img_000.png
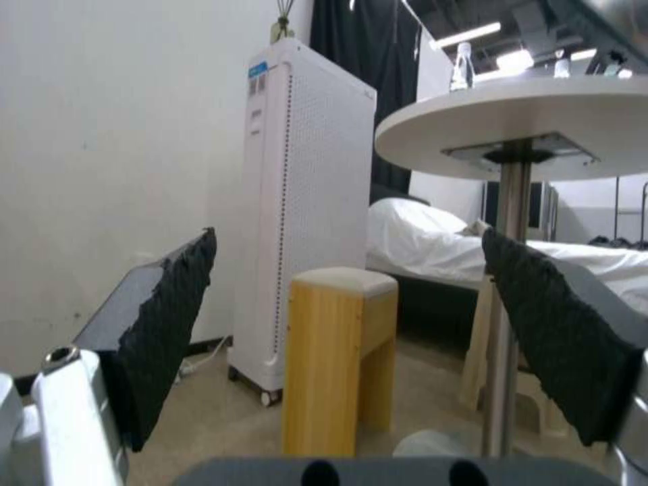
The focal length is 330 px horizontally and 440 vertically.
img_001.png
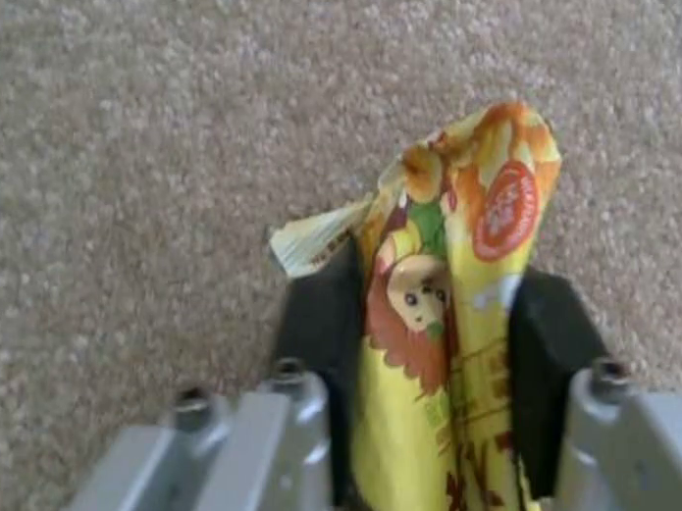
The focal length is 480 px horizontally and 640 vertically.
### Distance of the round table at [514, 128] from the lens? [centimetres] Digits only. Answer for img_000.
69.2

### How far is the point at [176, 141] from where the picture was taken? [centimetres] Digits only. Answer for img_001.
13.8

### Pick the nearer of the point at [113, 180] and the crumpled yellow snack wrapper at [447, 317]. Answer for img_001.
crumpled yellow snack wrapper at [447, 317]

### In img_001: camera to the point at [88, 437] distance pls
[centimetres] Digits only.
11.5

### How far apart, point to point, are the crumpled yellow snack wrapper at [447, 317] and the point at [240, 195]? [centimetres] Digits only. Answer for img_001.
6.4

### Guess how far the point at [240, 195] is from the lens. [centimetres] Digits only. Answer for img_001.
13.6

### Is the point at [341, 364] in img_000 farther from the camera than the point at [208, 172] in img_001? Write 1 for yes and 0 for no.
1

